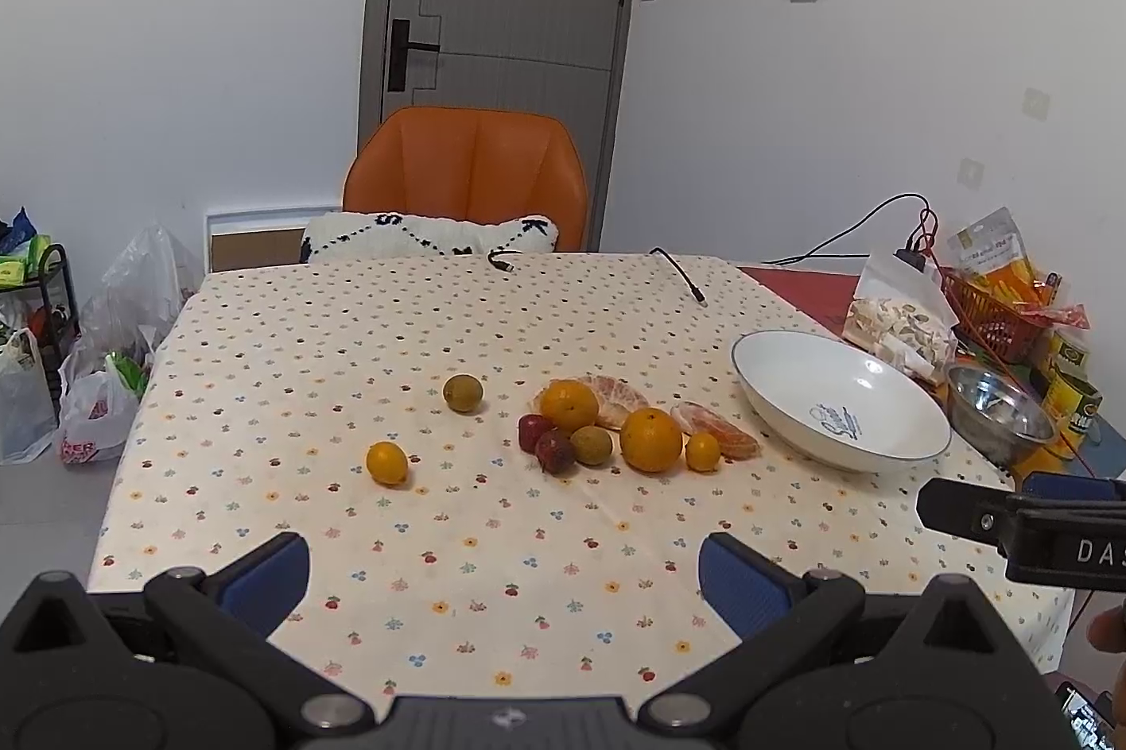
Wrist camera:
A grasp on the small orange located at (652,434) requires a jaw opening of about forty-two millimetres.
Along the camera's viewing axis, the metal bowl located at (983,416) is four hundred twelve millimetres out.
